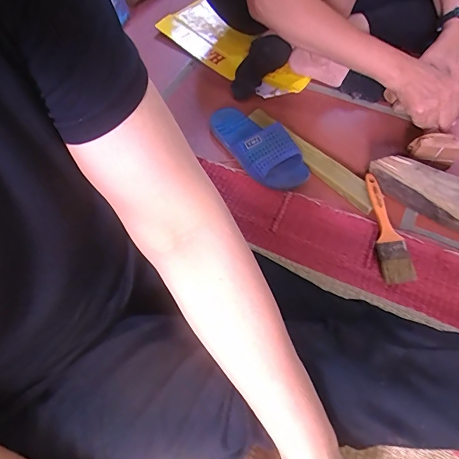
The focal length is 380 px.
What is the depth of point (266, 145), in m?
0.655
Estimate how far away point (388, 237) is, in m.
0.592
